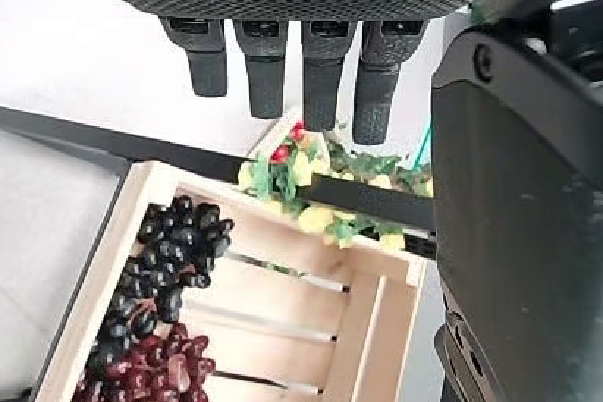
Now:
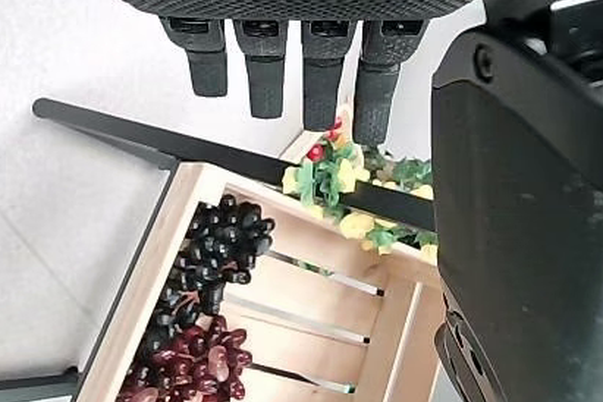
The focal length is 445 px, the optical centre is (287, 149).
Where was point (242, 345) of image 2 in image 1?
[204, 352]
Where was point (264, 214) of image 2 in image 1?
[223, 214]
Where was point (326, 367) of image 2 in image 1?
[293, 369]
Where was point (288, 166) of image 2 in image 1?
[244, 162]
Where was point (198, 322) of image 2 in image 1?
[156, 330]
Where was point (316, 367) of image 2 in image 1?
[283, 370]
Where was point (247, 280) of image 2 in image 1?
[206, 284]
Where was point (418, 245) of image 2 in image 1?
[377, 236]
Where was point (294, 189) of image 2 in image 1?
[250, 185]
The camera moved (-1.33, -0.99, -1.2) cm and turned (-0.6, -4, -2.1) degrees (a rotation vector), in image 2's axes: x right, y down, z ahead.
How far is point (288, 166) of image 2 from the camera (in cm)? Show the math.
Match in image 1: (244, 162)
Lens distortion: small
Without the rotation = (244, 162) rotated by (0.6, 4, 2.1) degrees = (275, 156)
Parallax in x = 275 - 288 = -13 px
Pixels from centre = 275 - 287 = -12 px
Depth = (focal length × move right - pixels from centre × move ahead) / parallax = (445 × (-1.33) - (-12) × (-1.2)) / (-13) = (-591.85 - 14.4) / (-13) = -606.25 / (-13) = 46.6 cm
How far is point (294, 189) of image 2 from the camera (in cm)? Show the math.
Match in image 1: (250, 185)
Lens distortion: small
Without the rotation = (250, 185) rotated by (0.6, 4, 2.1) degrees = (280, 179)
Parallax in x = 280 - 294 = -14 px
Pixels from centre = 280 - 287 = -7 px
Depth = (focal length × move right - pixels from centre × move ahead) / parallax = (445 × (-1.33) - (-7) × (-1.2)) / (-14) = (-591.85 - 8.4) / (-14) = -600.25 / (-14) = 42.9 cm
